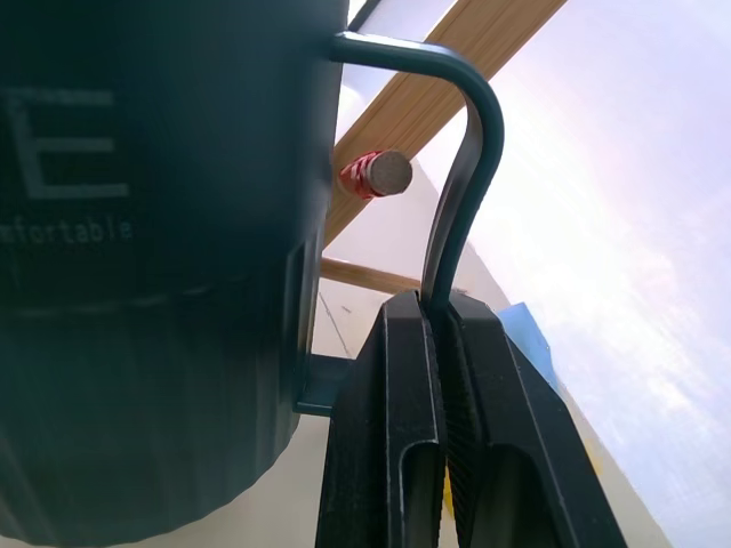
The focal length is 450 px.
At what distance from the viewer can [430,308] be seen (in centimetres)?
8.5

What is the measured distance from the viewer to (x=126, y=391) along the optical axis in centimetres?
7.3

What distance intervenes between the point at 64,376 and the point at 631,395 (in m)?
0.583

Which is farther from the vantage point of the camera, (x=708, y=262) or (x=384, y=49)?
(x=708, y=262)

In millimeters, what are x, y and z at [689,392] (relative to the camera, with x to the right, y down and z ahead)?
(351, 126, 473)

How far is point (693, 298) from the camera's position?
1.548ft

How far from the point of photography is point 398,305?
0.265 ft

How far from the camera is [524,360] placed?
0.070m

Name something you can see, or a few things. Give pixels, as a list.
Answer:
- red-tipped peg (379,174)

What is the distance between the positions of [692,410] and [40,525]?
57.2 cm

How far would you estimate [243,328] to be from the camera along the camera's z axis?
3.06 inches

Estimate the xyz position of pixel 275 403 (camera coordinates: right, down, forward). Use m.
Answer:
(-0.018, 0.028, 0.098)

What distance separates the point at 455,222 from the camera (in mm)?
77

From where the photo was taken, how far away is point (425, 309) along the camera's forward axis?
8.5 centimetres

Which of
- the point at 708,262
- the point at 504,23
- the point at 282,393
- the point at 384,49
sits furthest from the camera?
the point at 708,262

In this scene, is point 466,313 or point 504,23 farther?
point 504,23

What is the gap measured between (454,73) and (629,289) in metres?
0.544
